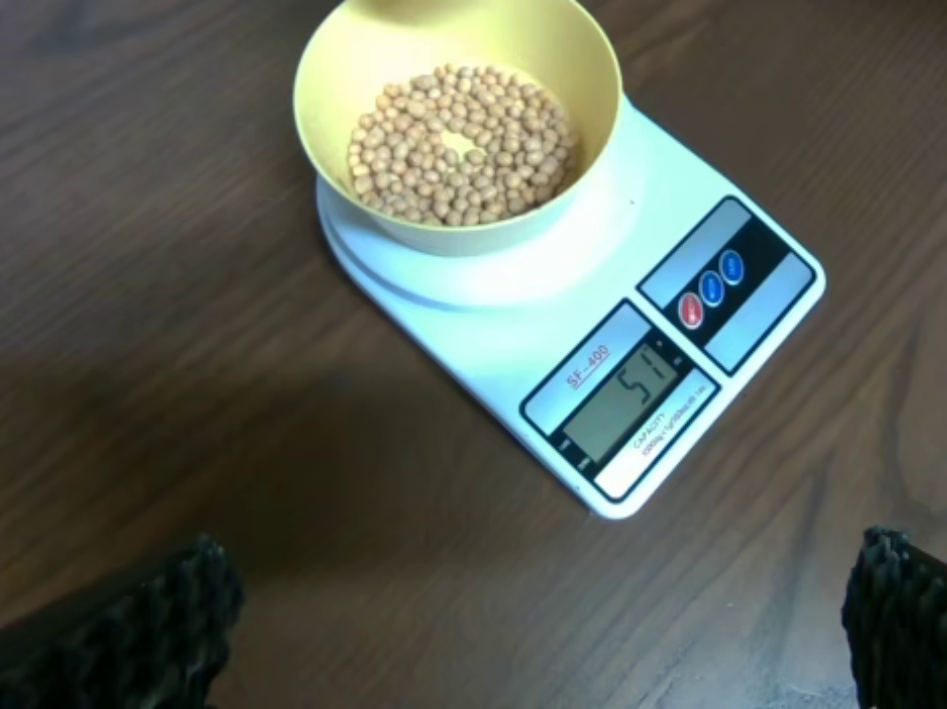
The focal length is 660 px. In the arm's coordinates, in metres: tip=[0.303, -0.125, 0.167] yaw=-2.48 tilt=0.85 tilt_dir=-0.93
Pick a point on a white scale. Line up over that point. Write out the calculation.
White scale: at (604, 328)
Spot straight below the gripper: (531, 601)
Gap right in the picture ≈ 0.029 m
Gap up in the picture ≈ 0.107 m
Picture right, in the arm's axes = (cos(yaw), sin(yaw)) = (cos(-2.48), sin(-2.48)) = (-0.789, -0.614)
Picture up, in the arm's axes = (-sin(yaw), cos(yaw)) = (0.614, -0.789)
Move = gap right × picture right + gap up × picture up = 0.029 × (-0.789, -0.614) + 0.107 × (0.614, -0.789) = (0.043, -0.102) m
New position = tip + move = (0.303, -0.125) + (0.043, -0.102) = (0.346, -0.227) m
Distance to move = √(0.043² + (-0.102)²) = 0.111 m
Lined up already (within 0.02 m)? 0.111 ≥ 0.02, so no
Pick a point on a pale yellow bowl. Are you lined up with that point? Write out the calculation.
Pale yellow bowl: at (410, 25)
Spot straight below the gripper: (531, 601)
Gap right in the picture ≈ -0.055 m
Gap up in the picture ≈ 0.221 m
Picture right, in the arm's axes = (cos(yaw), sin(yaw)) = (cos(-2.48), sin(-2.48)) = (-0.789, -0.614)
Picture up, in the arm's axes = (-sin(yaw), cos(yaw)) = (0.614, -0.789)
Move = gap right × picture right + gap up × picture up = -0.055 × (-0.789, -0.614) + 0.221 × (0.614, -0.789) = (0.179, -0.141) m
New position = tip + move = (0.303, -0.125) + (0.179, -0.141) = (0.482, -0.266) m
Distance to move = √(0.179² + (-0.141)²) = 0.228 m
Lined up (within 0.02 m)? 0.228 ≥ 0.02, so no
